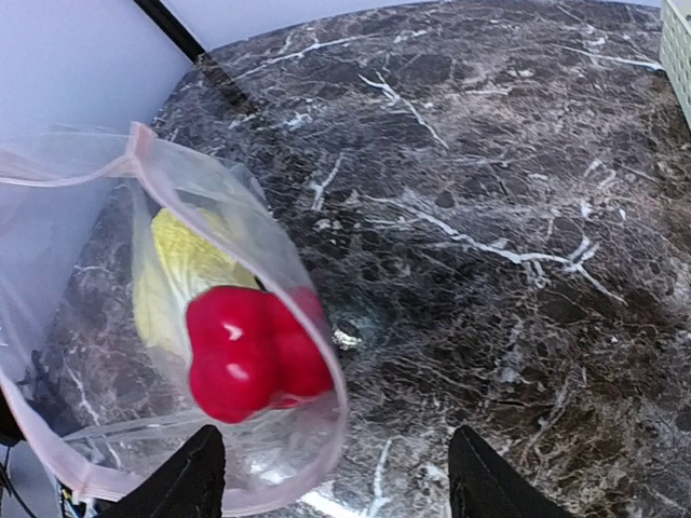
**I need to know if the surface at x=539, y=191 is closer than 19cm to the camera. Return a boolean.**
False

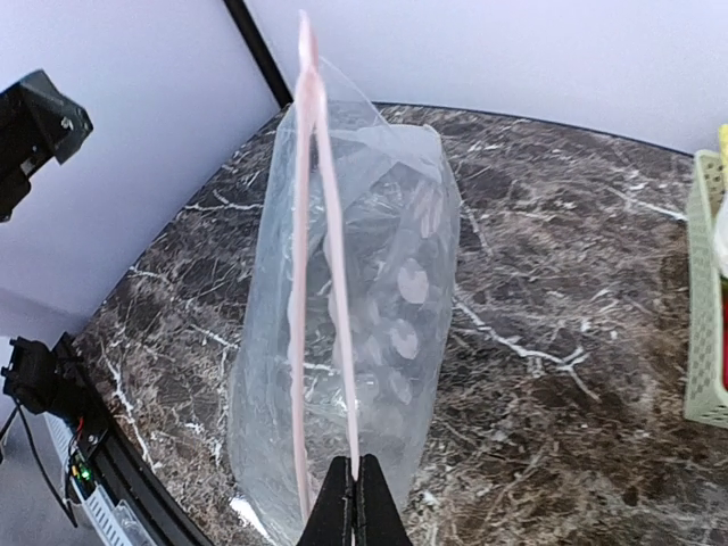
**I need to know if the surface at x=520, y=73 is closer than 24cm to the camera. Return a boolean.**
False

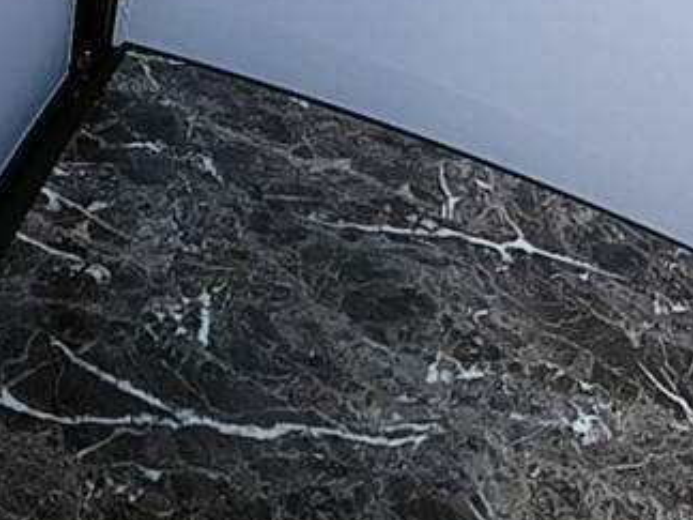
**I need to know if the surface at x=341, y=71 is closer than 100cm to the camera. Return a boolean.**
True

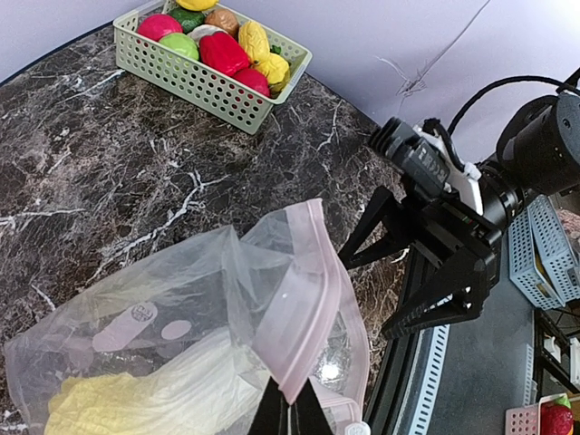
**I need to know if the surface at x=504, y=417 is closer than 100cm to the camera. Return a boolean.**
True

